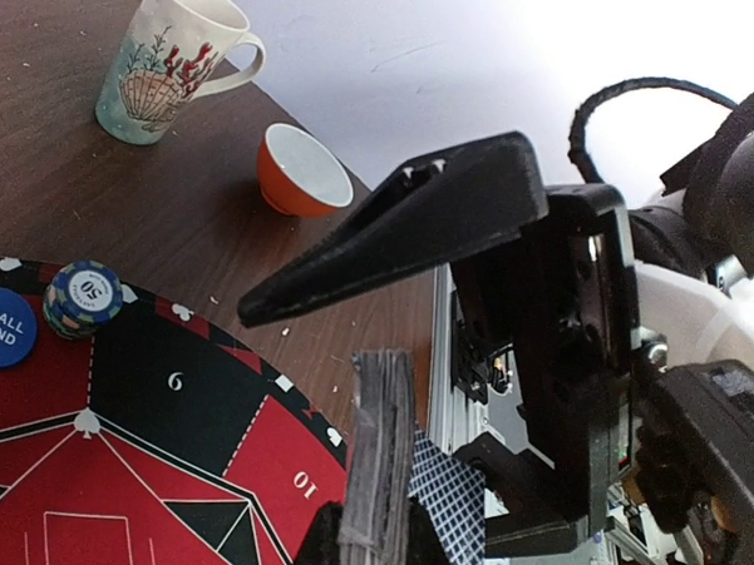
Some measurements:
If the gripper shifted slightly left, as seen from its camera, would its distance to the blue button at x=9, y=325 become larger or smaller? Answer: smaller
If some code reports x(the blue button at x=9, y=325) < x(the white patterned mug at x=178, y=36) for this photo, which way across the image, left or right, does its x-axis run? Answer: right
